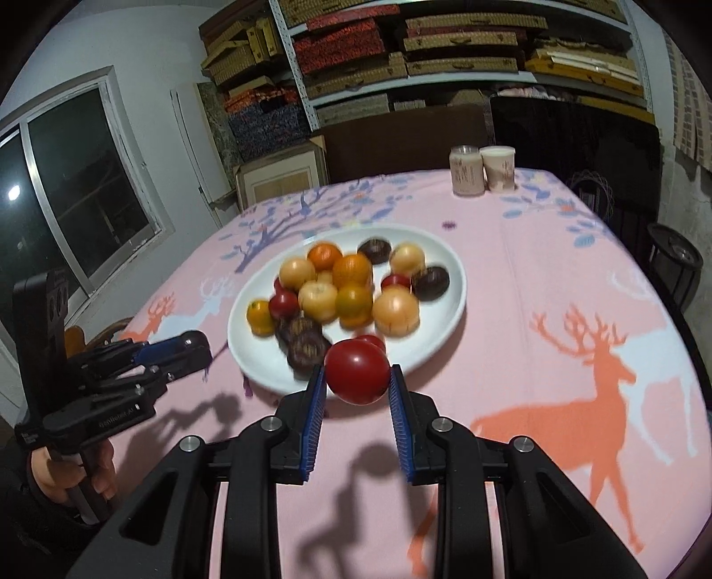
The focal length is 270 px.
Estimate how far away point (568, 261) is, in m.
0.263
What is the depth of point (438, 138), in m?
1.102
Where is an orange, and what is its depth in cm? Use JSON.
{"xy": [354, 268], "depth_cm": 27.9}
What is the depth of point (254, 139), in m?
1.444
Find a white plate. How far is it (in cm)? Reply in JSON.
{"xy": [260, 358], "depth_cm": 25.8}
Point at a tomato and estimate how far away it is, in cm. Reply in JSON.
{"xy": [357, 370], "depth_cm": 11.1}
